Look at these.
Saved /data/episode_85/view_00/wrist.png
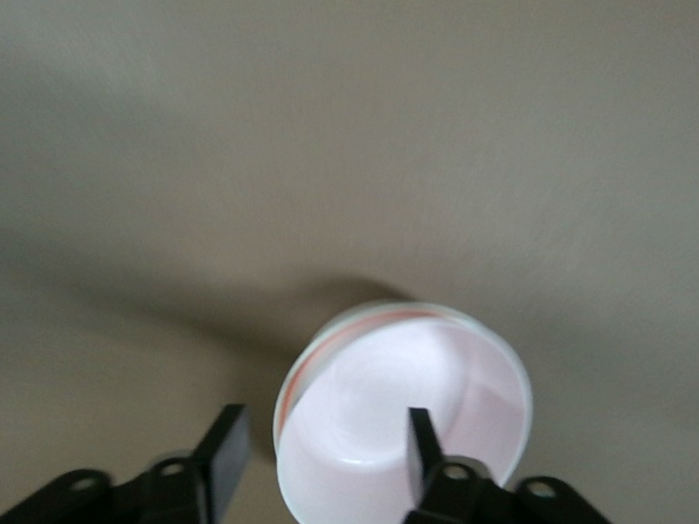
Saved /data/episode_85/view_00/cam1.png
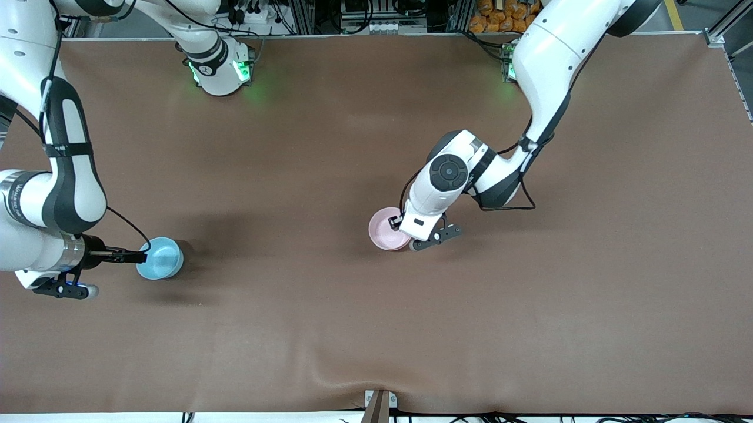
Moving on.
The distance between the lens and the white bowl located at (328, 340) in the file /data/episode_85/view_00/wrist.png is 22 centimeters.
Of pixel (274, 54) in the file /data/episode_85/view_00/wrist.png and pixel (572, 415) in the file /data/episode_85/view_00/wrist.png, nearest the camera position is pixel (274, 54) in the file /data/episode_85/view_00/wrist.png.
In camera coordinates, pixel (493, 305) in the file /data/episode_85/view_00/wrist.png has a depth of 25 centimeters.
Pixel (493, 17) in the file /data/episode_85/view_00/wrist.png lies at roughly 22 centimeters from the camera.
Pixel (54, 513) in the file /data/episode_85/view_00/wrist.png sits 10 centimeters from the camera.
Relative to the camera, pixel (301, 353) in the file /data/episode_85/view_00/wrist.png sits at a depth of 24 centimeters.
